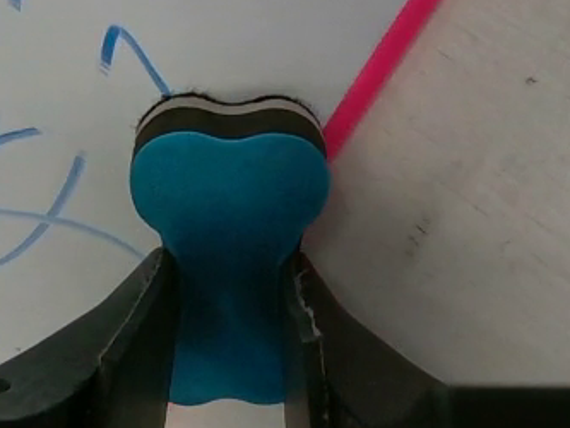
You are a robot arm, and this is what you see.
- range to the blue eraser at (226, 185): 12.7 cm.
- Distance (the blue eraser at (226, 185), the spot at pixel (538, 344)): 7.7 cm.
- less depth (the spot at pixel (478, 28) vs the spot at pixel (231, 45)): The spot at pixel (478, 28).
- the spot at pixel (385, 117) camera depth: 15.1 cm.
